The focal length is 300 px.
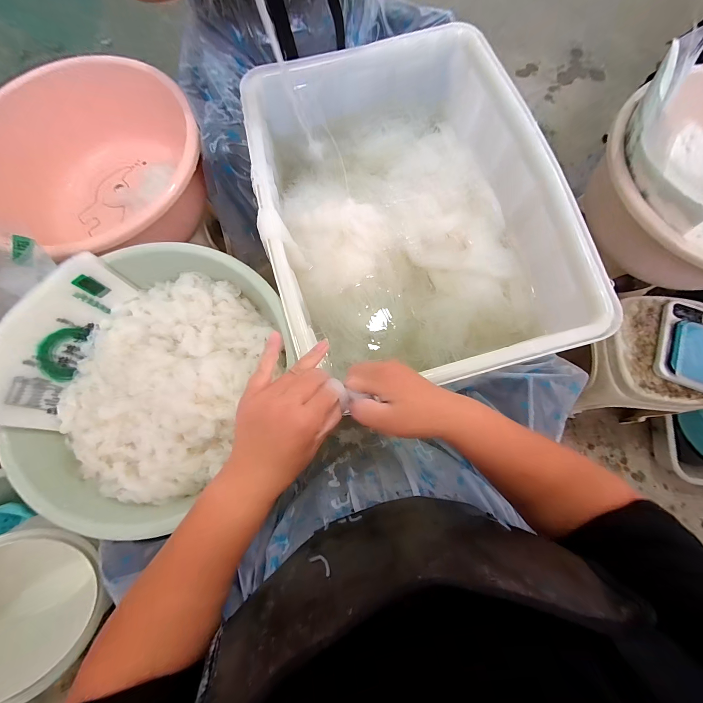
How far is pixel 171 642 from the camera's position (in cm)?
24.1

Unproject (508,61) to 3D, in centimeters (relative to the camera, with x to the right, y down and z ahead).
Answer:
(63.0, -116.0, 119.6)

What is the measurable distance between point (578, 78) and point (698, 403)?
1255mm

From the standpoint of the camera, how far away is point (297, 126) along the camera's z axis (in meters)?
0.63

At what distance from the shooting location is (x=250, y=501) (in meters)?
0.25

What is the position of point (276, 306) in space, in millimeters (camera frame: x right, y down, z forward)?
(-128, -77, 513)

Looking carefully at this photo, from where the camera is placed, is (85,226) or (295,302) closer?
(295,302)

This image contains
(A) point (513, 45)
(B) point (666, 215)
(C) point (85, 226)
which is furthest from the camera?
(A) point (513, 45)

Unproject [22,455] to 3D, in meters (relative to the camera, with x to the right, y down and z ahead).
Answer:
(-0.503, 0.158, 0.456)

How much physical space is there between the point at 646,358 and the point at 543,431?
399mm

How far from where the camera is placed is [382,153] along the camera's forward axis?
683 mm

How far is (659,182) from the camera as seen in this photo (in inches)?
19.50

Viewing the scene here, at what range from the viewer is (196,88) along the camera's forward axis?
60.2 centimetres

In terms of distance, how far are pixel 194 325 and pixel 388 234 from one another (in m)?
0.42

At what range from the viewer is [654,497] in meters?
0.81

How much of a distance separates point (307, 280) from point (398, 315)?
199mm

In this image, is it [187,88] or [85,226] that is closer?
[187,88]

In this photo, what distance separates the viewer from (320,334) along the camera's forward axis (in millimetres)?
578

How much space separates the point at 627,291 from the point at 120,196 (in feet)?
4.73

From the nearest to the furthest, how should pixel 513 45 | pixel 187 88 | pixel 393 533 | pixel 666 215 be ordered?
pixel 393 533
pixel 666 215
pixel 187 88
pixel 513 45

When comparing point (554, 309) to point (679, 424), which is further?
point (679, 424)

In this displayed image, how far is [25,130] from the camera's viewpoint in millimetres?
587

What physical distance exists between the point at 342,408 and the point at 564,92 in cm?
156.6
